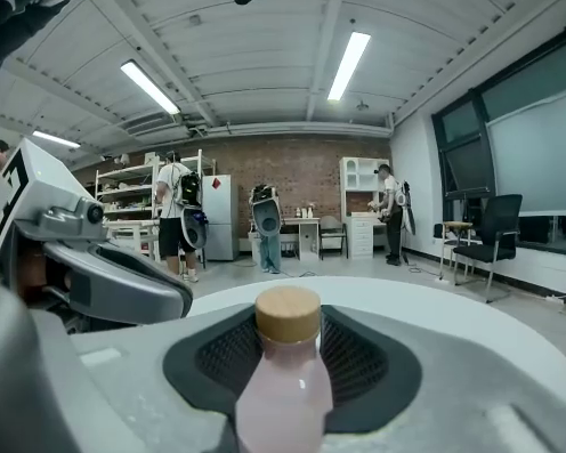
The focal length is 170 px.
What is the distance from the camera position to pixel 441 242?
206.2cm

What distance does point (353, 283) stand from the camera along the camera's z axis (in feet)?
1.12

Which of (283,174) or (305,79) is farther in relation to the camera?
(283,174)

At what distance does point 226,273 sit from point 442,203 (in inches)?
141.55

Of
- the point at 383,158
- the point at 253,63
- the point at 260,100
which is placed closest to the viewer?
the point at 253,63

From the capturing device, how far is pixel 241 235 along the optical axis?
3493mm

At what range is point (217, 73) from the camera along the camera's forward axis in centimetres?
189.8

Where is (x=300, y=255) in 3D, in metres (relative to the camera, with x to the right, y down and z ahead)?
(0.307, 0.504, 3.007)

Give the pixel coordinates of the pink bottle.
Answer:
(281, 395)

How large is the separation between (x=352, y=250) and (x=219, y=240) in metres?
2.25

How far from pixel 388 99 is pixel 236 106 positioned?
2.80m

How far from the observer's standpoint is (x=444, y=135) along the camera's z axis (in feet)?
6.53

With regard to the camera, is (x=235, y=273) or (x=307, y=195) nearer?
(x=235, y=273)

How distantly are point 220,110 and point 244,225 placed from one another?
7.615 feet

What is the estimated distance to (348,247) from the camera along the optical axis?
284.0 cm

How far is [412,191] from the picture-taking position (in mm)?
2687

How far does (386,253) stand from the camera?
9.561 feet

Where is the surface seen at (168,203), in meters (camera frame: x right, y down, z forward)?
(-1.267, -0.243, 1.730)
